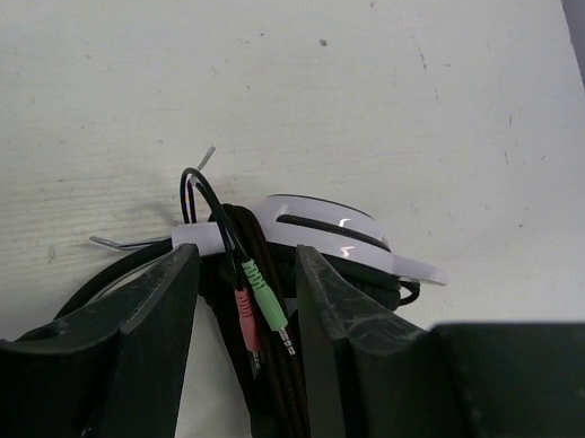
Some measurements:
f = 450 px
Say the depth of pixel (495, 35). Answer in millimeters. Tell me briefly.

From the lens, pixel (495, 35) is about 482 millimeters away.

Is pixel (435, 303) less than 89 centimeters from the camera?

Yes

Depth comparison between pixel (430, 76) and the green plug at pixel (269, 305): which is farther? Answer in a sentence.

Of pixel (430, 76) and the green plug at pixel (269, 305), the one farther from the camera is pixel (430, 76).

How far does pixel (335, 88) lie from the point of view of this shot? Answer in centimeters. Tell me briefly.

Along the camera's viewing axis, pixel (335, 88) is 35.5 centimeters out.

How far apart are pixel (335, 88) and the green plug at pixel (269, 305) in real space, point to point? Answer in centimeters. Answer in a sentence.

Between pixel (335, 88) and the green plug at pixel (269, 305), the distance is 21.5 centimeters.

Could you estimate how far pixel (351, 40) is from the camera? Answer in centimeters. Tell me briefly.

The distance from the camera to pixel (351, 40) is 37.2 centimeters.

